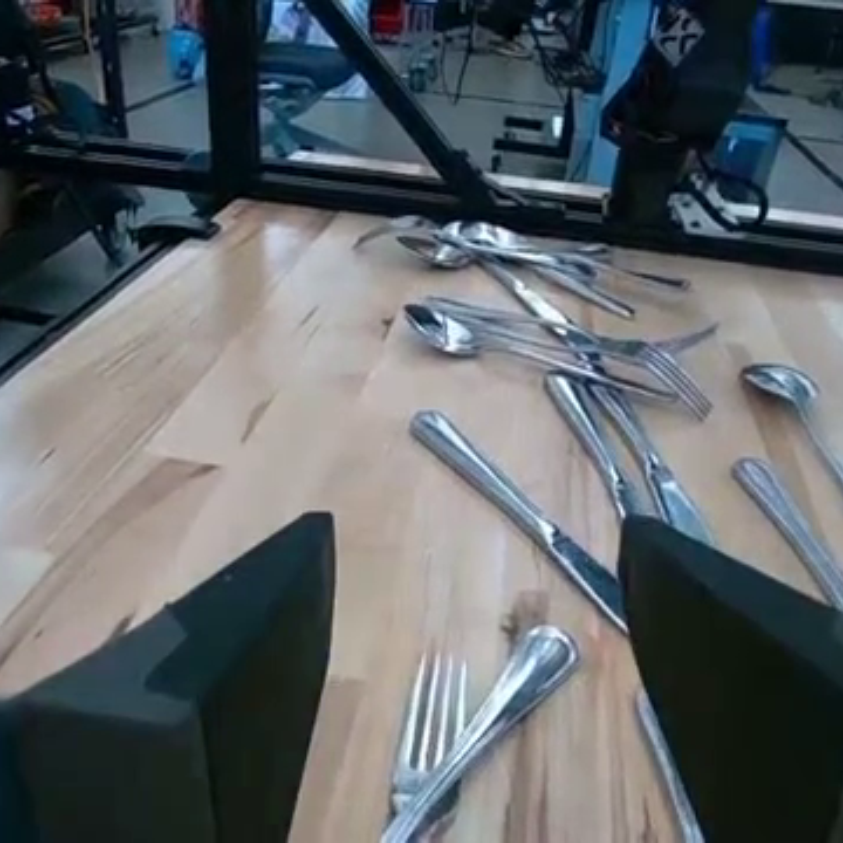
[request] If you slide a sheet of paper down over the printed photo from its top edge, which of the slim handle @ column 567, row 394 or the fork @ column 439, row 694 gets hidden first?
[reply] the slim handle
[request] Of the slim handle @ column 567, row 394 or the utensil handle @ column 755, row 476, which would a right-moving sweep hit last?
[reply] the utensil handle
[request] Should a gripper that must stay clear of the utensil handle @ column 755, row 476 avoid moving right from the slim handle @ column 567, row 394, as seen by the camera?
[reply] yes
